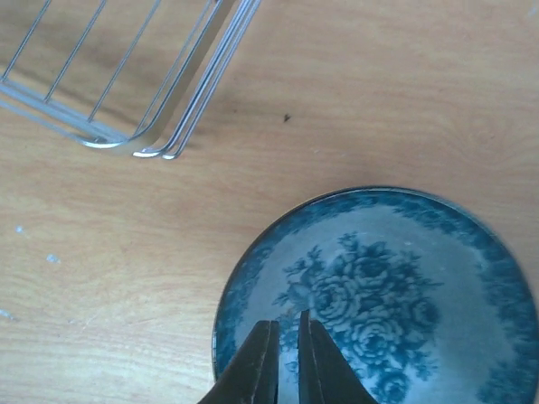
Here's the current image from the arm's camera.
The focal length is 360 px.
fingers-to-rack at pixel (103, 115) vertical offset, gripper frame (mm)	up by 27
the blue-flowered bowl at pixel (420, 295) offset from fingertips along pointing direction (mm)	54
the blue-flowered bowl L/R of the jaws	right
the rack at pixel (103, 115) along-axis offset from the jaw tips (mm)	178
lateral move to align with the rack at pixel (103, 115) (mm)	left by 130
